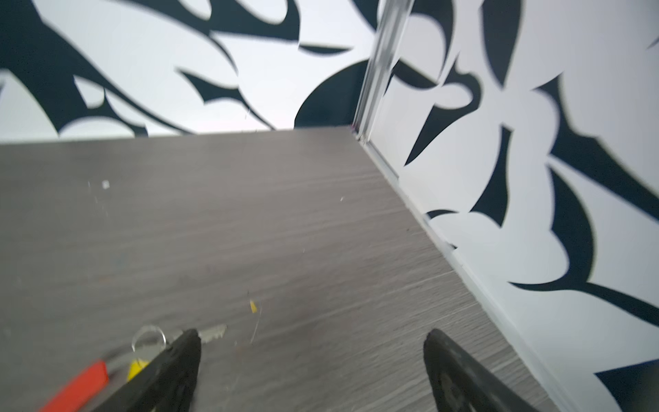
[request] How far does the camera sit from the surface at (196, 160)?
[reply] approx. 0.356 m
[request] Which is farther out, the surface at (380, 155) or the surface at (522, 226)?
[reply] the surface at (380, 155)
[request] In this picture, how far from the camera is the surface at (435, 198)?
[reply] approx. 0.385 m
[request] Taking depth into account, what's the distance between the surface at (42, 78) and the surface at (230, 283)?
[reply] approx. 0.385 m
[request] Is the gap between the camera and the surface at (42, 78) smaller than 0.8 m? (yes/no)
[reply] yes
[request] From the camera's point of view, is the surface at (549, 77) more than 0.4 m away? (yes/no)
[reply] no
